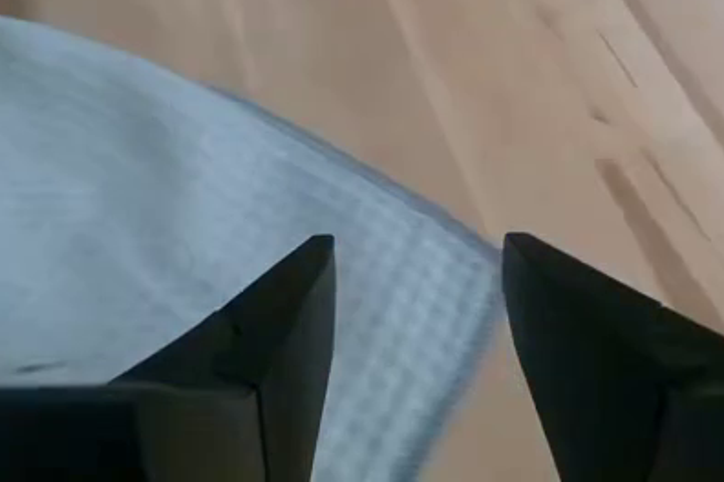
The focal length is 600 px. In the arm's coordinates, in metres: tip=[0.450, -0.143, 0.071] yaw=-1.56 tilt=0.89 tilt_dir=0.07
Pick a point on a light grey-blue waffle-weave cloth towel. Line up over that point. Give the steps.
Light grey-blue waffle-weave cloth towel: at (41, 199)
Spot straight below the gripper: (424, 351)
Offset right in the image ≈ -0.127 m
Offset up in the image ≈ 0.050 m
Image right, in the arm's axes = (cos(yaw), sin(yaw)) = (cos(-1.56), sin(-1.56)) = (0.011, -1.000)
Image up, in the arm's axes = (-sin(yaw), cos(yaw)) = (1.000, 0.011)
Move = offset right × image right + offset up × image up = -0.127 × (0.011, -1.000) + 0.050 × (1.000, 0.011) = (0.049, 0.128) m
Target = tip + move = (0.450, -0.143) + (0.049, 0.128) = (0.499, -0.015) m
Length of the move = √(0.049² + 0.128²) = 0.137 m
Lined up to begin with (within 0.02 m)? 0.137 ≥ 0.02, so no
